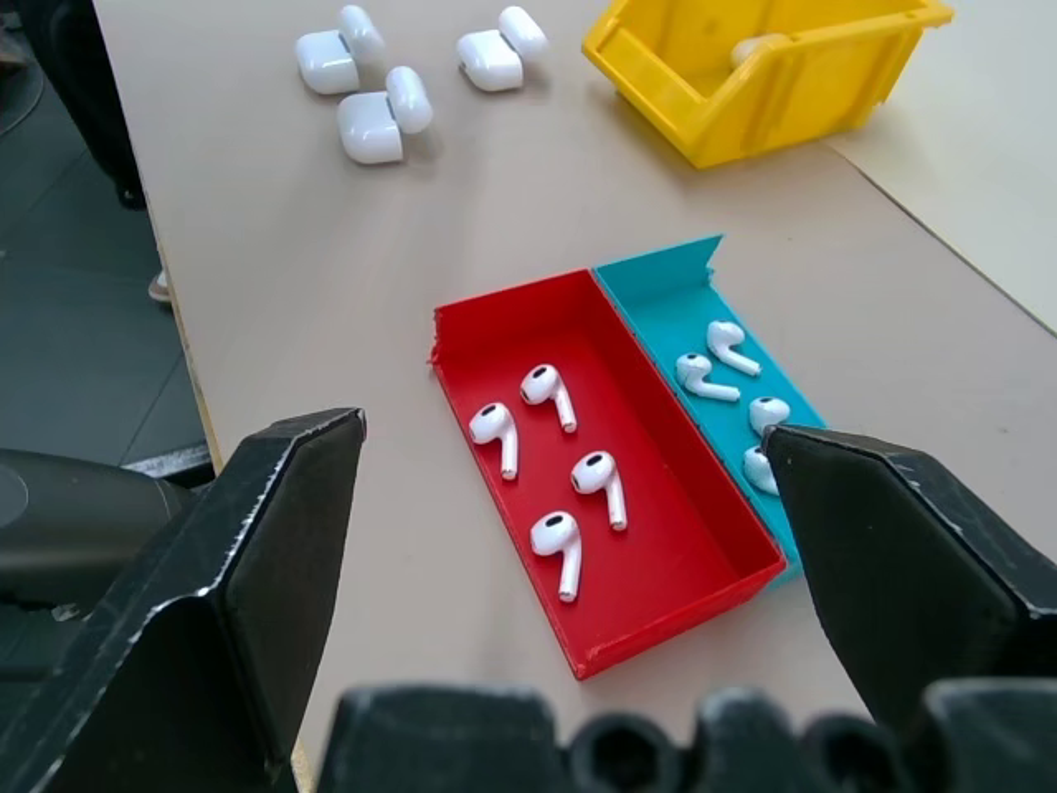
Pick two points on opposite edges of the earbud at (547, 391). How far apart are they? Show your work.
Real span ≈ 2.6 cm
Opposite edges: (529, 373), (575, 419)
Span in the image = sqrt((575 - 529)^2 + (419 - 373)^2) = 65 px
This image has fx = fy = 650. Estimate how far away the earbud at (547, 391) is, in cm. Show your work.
Distance = focal length * real span / span in the image = 650 * 2.6 / 65 = 26.0 cm
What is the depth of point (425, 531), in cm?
23.3
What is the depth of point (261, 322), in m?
0.284
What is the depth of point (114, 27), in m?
0.417
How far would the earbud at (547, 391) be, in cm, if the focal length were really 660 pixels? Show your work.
Distance = focal length * real span / span in the image = 660 * 2.6 / 65 = 26.4 cm
